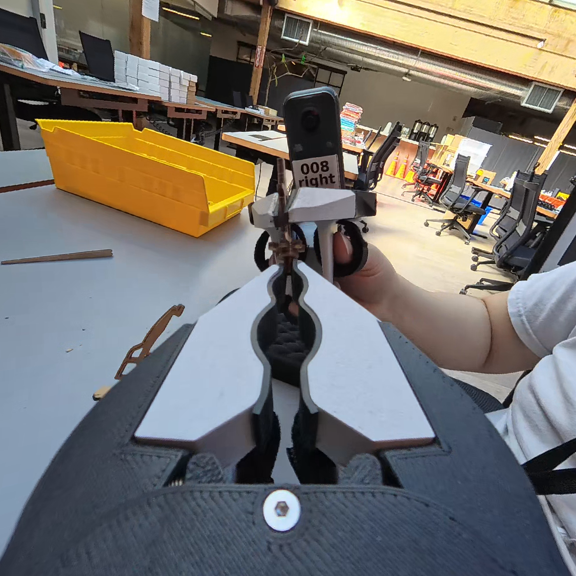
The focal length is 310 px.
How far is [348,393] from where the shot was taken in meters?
0.07

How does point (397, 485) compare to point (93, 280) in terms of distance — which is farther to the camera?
point (93, 280)

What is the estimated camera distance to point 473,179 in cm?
428.6

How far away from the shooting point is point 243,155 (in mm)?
2006

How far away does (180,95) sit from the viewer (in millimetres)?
3100

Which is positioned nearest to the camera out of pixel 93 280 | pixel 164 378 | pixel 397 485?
pixel 397 485

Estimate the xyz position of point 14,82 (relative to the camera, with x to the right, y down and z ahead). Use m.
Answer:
(-1.663, -1.252, 1.936)

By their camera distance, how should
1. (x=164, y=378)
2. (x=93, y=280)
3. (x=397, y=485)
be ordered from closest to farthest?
(x=397, y=485), (x=164, y=378), (x=93, y=280)

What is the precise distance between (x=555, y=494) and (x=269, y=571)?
0.837 ft

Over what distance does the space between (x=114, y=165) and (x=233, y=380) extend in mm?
518

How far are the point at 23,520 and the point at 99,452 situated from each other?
0.01 metres

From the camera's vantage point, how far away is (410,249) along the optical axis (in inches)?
130.20

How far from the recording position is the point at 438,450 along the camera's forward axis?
6.2 cm

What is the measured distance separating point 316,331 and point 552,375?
28.2 cm

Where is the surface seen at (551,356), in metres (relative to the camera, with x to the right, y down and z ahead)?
(0.245, 0.063, 0.289)

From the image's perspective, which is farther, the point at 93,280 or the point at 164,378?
the point at 93,280

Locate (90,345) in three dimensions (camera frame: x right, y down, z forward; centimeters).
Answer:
(-17.1, 4.9, 27.2)

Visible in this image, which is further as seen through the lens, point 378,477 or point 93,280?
point 93,280

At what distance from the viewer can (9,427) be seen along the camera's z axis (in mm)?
201

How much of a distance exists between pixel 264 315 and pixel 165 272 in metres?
0.34

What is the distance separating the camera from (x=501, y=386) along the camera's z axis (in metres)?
1.60

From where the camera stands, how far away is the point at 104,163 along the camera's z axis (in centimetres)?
48.2
